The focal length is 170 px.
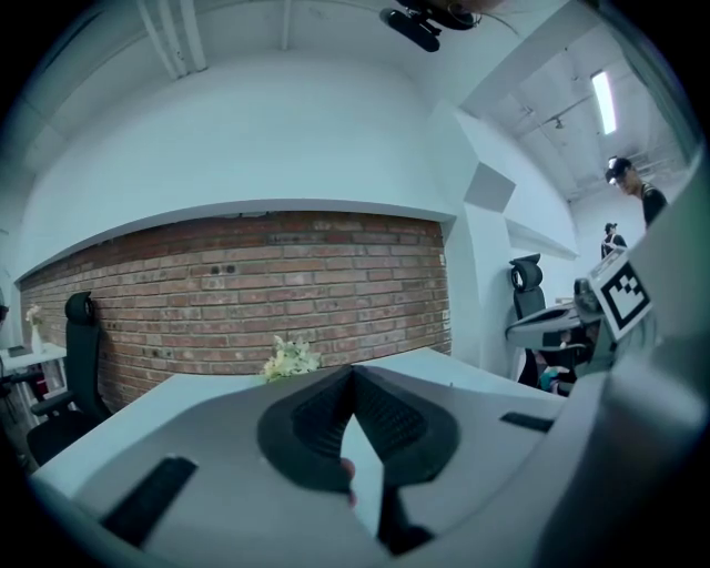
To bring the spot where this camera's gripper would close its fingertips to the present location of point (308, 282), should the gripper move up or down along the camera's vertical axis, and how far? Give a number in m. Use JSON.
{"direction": "up", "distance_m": 0.059}

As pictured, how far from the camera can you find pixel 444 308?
0.845 meters

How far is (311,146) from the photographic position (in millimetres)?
570

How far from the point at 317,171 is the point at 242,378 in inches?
33.96

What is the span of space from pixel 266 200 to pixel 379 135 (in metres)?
0.637

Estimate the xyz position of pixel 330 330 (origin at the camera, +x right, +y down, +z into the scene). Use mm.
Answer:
(-102, 193, 676)

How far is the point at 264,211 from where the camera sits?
1.954 ft

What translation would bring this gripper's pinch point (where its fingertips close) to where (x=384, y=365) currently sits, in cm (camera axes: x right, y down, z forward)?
(11.4, 28.4, 53.3)

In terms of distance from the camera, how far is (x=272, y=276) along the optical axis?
63.1 centimetres

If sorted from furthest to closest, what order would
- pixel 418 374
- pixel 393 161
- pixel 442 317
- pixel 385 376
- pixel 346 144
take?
pixel 442 317, pixel 393 161, pixel 346 144, pixel 418 374, pixel 385 376

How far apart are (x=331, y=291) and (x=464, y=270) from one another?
0.662 meters

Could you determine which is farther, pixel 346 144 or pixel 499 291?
pixel 499 291

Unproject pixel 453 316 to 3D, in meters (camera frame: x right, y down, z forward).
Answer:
(0.543, 0.182, 0.836)

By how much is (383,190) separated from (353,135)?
32.2 cm

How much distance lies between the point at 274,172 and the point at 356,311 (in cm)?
64.8

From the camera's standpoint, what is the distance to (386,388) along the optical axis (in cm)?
7.5

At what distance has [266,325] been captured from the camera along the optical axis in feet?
2.001

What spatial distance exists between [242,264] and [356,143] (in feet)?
2.380

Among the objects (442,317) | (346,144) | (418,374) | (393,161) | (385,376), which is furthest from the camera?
(442,317)

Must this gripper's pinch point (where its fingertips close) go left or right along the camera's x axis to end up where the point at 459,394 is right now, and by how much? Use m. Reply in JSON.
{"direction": "right", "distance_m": 0.042}

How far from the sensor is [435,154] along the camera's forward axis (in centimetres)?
75.9

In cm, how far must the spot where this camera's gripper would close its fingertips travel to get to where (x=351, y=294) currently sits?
60.2

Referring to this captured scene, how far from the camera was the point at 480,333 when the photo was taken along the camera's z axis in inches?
26.26

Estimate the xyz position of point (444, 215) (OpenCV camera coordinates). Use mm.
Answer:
(451, -343, 750)

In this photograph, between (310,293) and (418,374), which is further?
(310,293)

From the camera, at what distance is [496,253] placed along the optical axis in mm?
735

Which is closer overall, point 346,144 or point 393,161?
point 346,144
